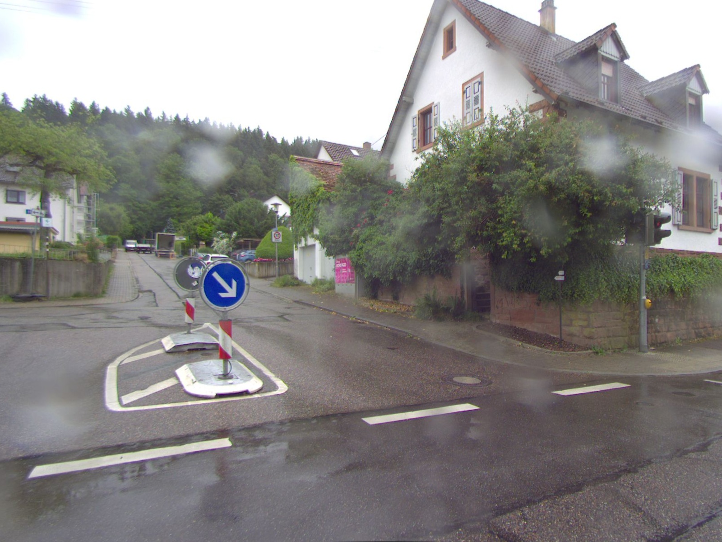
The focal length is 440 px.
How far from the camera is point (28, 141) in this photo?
65.8 ft

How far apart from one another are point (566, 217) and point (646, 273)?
3.36 metres

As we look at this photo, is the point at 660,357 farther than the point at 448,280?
No

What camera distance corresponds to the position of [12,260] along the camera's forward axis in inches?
603

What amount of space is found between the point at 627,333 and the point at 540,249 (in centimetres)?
342

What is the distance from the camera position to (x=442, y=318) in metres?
12.2

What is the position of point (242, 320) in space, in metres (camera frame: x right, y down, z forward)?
(-1.60, 0.64, 6.18)

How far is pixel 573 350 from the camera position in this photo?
8.99 m

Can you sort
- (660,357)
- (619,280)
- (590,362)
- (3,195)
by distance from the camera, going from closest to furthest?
(590,362), (660,357), (619,280), (3,195)

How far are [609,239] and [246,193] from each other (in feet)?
29.8

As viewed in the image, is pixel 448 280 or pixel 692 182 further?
pixel 692 182

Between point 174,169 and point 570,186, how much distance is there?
6.95m

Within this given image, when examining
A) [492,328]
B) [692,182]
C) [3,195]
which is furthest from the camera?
[3,195]

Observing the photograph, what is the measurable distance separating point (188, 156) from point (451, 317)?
27.0 ft

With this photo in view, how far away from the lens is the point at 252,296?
20.3 feet

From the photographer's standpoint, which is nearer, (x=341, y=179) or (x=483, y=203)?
(x=483, y=203)

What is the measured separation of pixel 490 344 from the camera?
9.40 metres

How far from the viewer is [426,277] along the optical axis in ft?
46.9

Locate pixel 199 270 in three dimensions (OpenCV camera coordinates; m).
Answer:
(-2.09, -0.01, 5.95)

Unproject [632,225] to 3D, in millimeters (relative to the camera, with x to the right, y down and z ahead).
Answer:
(5948, -966, 9346)

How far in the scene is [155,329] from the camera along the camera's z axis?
5708mm

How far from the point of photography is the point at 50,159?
2099 centimetres

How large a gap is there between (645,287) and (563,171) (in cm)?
402
